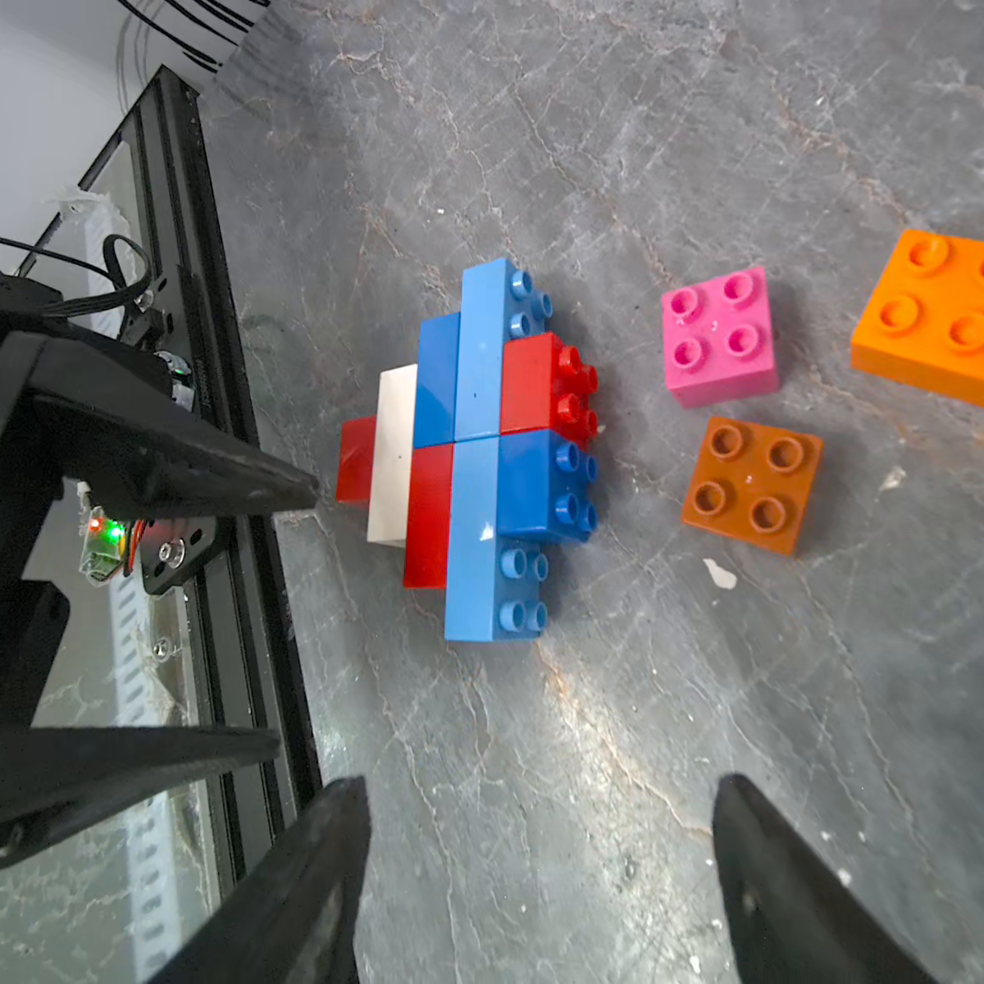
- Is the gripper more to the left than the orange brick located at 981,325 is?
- yes
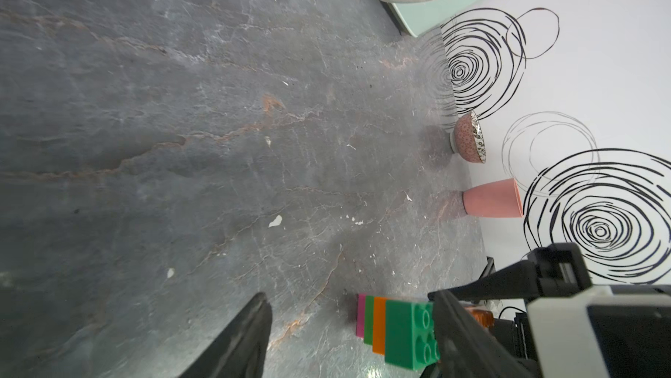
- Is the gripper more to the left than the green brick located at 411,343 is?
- yes
